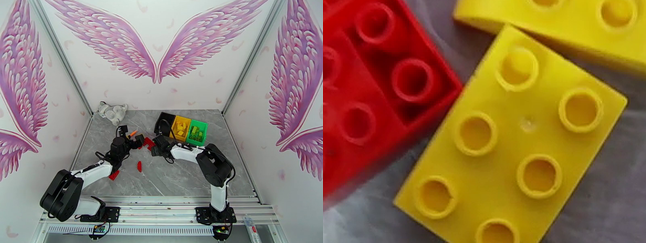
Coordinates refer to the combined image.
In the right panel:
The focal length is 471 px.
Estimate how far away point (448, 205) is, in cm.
9.7
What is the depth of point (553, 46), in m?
0.108
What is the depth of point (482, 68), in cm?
10.2
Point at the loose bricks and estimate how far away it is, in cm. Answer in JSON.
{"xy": [512, 153], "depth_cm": 9.9}
